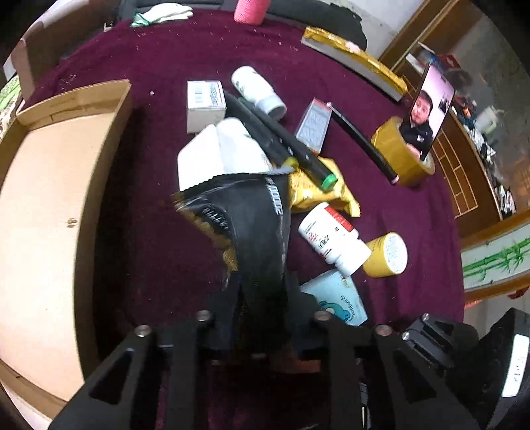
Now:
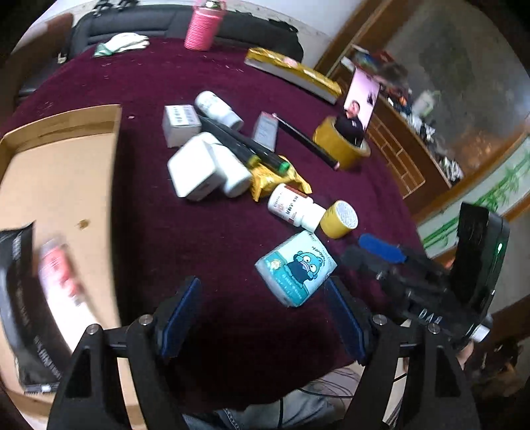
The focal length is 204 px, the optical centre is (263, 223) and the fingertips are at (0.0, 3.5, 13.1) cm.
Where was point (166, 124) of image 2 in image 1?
[186, 104]
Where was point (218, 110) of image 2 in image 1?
[255, 91]
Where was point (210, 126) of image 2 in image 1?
[242, 110]
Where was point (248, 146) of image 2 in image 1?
[287, 144]
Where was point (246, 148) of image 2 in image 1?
[283, 146]
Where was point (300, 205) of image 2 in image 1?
[339, 240]
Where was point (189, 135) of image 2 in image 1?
[209, 121]
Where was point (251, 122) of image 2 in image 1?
[299, 110]
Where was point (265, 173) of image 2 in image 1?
[302, 184]
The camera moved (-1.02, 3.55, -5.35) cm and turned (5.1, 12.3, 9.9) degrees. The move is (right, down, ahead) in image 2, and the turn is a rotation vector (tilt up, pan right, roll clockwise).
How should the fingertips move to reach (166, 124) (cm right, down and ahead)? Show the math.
In image 1: (186, 104)
Lens distortion: large, but it mostly cancels out here
Corrected for the turn = (186, 104) rotated by (-5.1, -12.3, -9.9) degrees = (116, 134)
Parallax in x = 116 − 166 = -50 px
Pixels from centre = 116 − 263 = -147 px
Depth = (focal length × move right − pixels from centre × move ahead) / parallax = (204 × (-1.02) − (-147) × (-5.35)) / (-50) = (-208.08 − 786.45) / (-50) = -994.53 / (-50) = 19.9 cm
Right of the camera ≈ -11.3 cm
Down from the camera ≈ -11.5 cm
From the fingertips = (right, down, depth) − fingertips = (-11.3, -11.5, 19.9) − (0.0, 3.5, 13.1) = (-11.3, -15.0, 6.8) cm
Is that point where the fingertips would close? no
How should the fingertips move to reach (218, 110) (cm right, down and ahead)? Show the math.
In image 1: (255, 91)
Lens distortion: too large to triangulate
Depth by eye ≈ 24.7 cm
Right of the camera ≈ -6.2 cm
Down from the camera ≈ -15.7 cm
From the fingertips = (right, down, depth) − fingertips = (-6.2, -15.7, 24.7) − (0.0, 3.5, 13.1) = (-6.2, -19.2, 11.6) cm
Is that point where the fingertips would close? no
